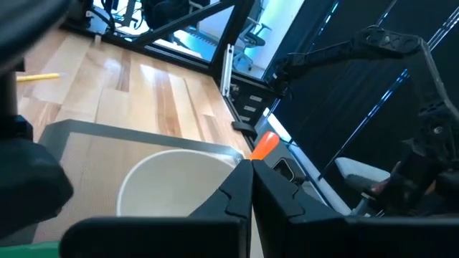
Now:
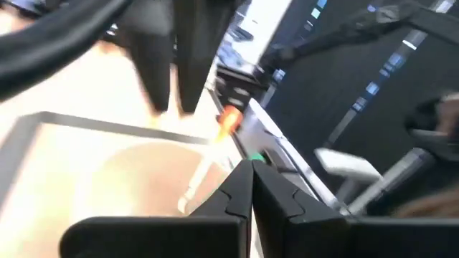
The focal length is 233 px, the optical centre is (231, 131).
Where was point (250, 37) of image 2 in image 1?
[262, 42]
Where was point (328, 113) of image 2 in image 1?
[340, 119]
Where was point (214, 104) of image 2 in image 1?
[228, 111]
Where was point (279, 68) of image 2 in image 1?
[292, 75]
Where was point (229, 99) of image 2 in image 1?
[244, 106]
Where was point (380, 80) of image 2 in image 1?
[395, 87]
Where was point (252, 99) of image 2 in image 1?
[265, 106]
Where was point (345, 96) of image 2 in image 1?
[357, 102]
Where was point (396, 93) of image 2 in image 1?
[411, 99]
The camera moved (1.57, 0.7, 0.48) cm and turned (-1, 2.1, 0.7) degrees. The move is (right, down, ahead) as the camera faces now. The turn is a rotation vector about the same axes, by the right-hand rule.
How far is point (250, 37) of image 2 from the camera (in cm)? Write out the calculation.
In image 1: (262, 42)
Lens distortion: small
Without the rotation = (262, 42) rotated by (1, -2.1, -0.7) degrees = (252, 37)
Disparity in x = 252 - 250 = 2 px, too small to triangulate
Estimated depth ≈ 379.5 cm
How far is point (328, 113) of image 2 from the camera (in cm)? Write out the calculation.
In image 1: (340, 119)
Lens distortion: small
Without the rotation = (340, 119) rotated by (1, -2.1, -0.7) degrees = (330, 114)
Disparity in x = 330 - 328 = 2 px, too small to triangulate
Estimated depth ≈ 214.9 cm
